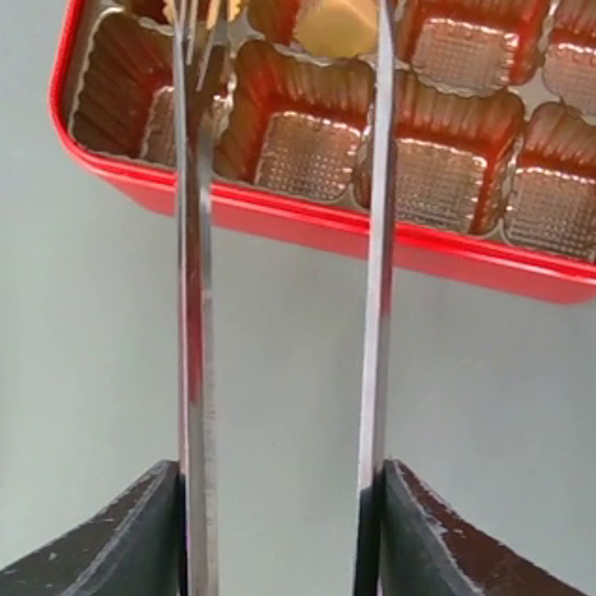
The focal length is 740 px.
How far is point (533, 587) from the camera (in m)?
0.085
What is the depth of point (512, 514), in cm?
25.1
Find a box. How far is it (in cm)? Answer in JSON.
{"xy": [413, 231], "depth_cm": 19.9}
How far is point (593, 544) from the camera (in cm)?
24.8
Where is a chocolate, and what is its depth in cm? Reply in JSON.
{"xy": [340, 12], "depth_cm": 24.9}
